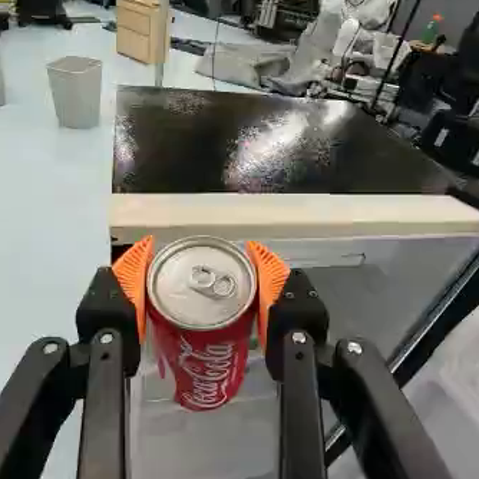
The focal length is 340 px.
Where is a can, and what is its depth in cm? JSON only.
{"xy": [200, 277], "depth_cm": 17.7}
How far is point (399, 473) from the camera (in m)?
0.085
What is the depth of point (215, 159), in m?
0.440
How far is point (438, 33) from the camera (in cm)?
299.1
